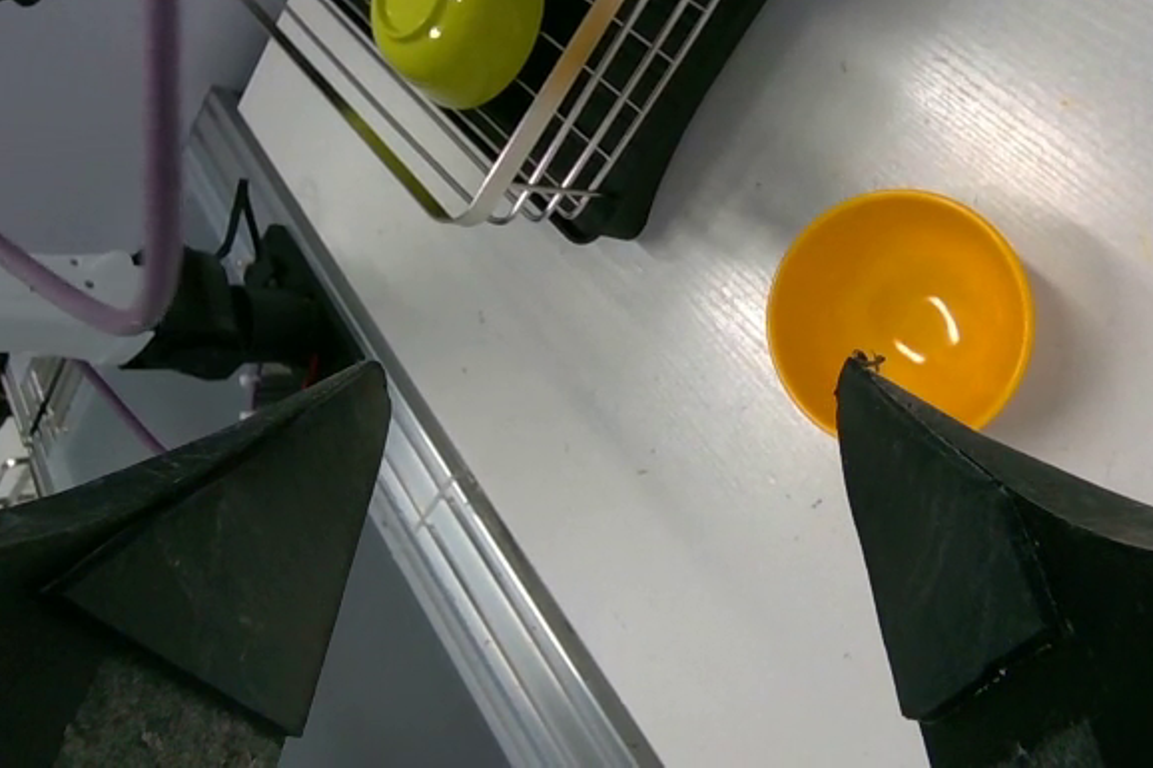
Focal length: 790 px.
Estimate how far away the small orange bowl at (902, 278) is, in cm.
33.0
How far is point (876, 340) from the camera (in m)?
0.371
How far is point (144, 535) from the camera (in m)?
0.077
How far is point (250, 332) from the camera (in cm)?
58.8
